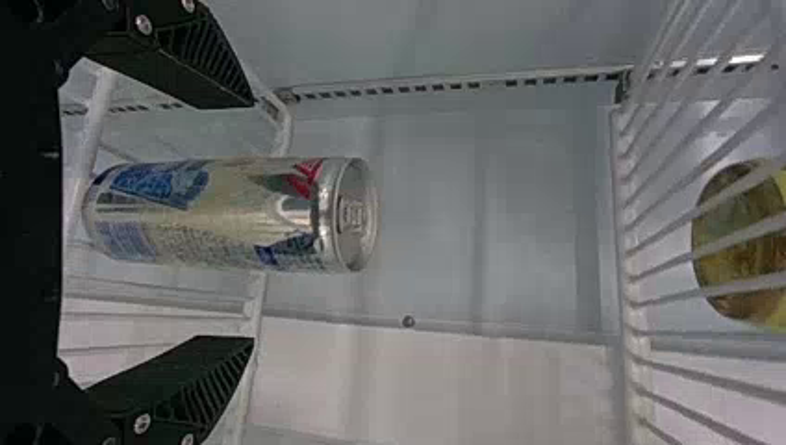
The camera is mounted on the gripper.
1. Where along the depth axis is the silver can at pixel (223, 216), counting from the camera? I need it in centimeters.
~16.9 cm.
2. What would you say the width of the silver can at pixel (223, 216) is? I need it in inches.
~1.9 in.
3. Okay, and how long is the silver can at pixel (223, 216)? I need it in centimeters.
~14.1 cm.
